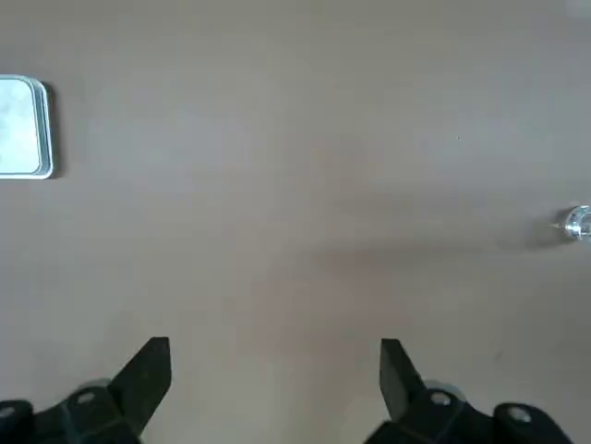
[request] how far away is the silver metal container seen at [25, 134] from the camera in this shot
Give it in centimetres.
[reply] 55.0 cm
